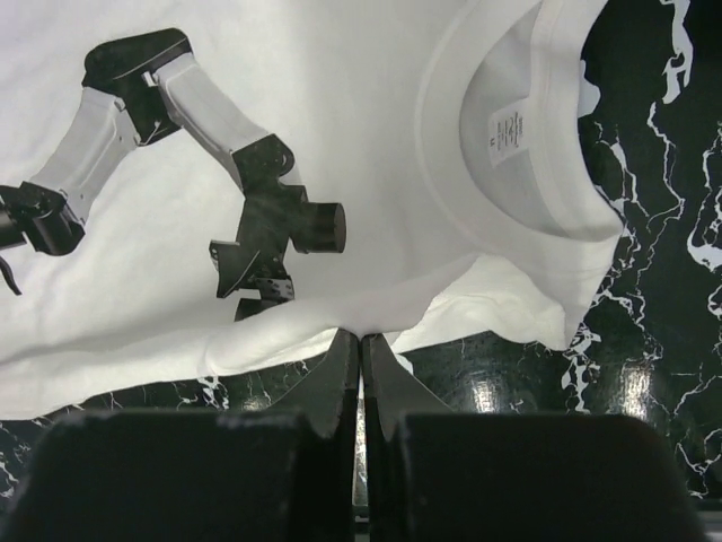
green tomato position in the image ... no green tomato in view
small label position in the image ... <504, 133>
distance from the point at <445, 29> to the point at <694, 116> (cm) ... 14.8
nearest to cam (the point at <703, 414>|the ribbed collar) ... ribbed collar
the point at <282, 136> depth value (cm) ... 28.0
